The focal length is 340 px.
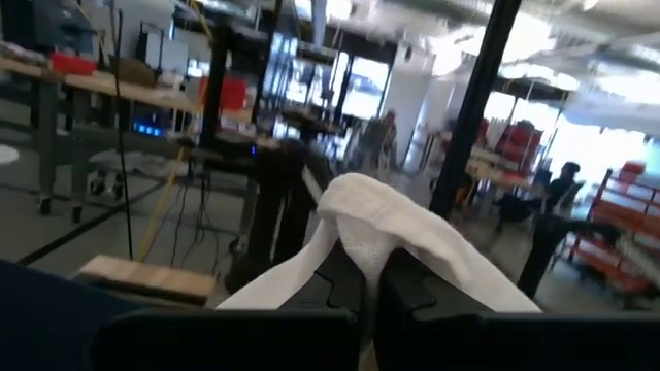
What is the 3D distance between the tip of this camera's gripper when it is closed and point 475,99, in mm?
510

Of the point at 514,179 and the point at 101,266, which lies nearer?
the point at 101,266

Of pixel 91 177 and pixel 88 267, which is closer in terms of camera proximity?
pixel 88 267

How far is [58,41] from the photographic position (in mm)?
3190

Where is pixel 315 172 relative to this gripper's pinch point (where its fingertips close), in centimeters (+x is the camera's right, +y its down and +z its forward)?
(-4.0, -4.7, 47.3)

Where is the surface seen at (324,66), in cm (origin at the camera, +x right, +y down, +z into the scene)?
(-10.9, -163.8, 446.2)

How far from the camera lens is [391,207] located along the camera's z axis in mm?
90

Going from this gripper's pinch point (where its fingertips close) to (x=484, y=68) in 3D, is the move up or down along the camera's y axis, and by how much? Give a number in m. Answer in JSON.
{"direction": "up", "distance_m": 0.214}

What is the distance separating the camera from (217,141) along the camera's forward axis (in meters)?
1.071

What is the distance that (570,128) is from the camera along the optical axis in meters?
3.841

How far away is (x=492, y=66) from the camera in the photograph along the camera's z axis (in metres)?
0.537

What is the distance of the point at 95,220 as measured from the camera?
2.367m

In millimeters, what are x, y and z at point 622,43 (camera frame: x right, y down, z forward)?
(3080, -1542, 3512)

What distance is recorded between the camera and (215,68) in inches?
41.02

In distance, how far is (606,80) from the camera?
12.111ft

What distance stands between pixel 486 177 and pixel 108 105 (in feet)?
13.022

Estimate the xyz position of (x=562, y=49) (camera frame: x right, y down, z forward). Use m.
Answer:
(2.728, -1.648, 3.916)

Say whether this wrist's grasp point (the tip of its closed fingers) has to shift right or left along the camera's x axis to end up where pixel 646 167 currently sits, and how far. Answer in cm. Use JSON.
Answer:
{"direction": "right", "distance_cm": 291.4}

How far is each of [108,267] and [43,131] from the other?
7.196ft

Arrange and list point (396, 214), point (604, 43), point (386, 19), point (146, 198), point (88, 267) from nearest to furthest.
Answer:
point (396, 214) → point (88, 267) → point (146, 198) → point (604, 43) → point (386, 19)

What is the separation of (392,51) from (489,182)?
7.209 feet

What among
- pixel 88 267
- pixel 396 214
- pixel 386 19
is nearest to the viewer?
pixel 396 214

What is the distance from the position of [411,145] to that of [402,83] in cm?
86.7

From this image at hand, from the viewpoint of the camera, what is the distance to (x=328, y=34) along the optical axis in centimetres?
451.3

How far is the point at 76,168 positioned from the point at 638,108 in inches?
202.57

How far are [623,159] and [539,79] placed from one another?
1.437 meters

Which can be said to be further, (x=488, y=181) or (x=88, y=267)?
(x=488, y=181)
